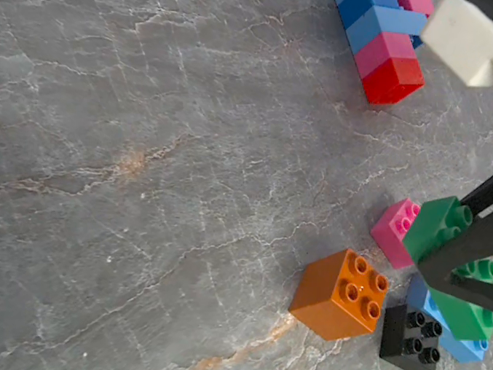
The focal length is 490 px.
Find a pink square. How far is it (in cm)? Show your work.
Position in the image: (389, 231)
Edges: (390, 262), (397, 202)
Apparent span = √((397 - 390)² + (262 - 202)²) = 60 px
Physical span ≈ 3.8 cm
Depth = focal length × physical span / apparent span = 490 × 3.8 / 60 = 31.0 cm
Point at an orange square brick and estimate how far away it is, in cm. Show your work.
Position in the image: (340, 292)
Edges: (324, 338), (359, 255)
Apparent span = √((359 - 324)² + (338 - 255)²) = 90 px
Physical span ≈ 5.1 cm
Depth = focal length × physical span / apparent span = 490 × 5.1 / 90 = 27.8 cm
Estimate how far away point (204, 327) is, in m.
0.244
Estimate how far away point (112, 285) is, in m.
0.223
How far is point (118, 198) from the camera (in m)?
0.235
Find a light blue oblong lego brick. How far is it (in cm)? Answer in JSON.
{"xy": [384, 19], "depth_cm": 35.7}
